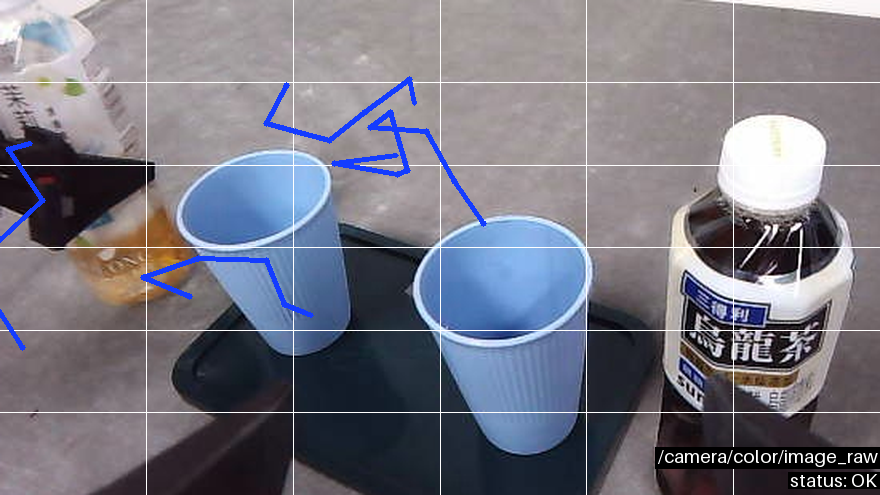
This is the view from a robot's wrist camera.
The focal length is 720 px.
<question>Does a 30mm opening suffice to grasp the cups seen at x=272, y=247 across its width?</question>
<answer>no</answer>
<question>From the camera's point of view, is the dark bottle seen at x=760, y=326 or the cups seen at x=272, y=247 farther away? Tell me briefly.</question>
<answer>Probably the cups.</answer>
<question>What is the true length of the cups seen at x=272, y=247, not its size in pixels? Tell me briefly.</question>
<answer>I'd guess 121mm.</answer>
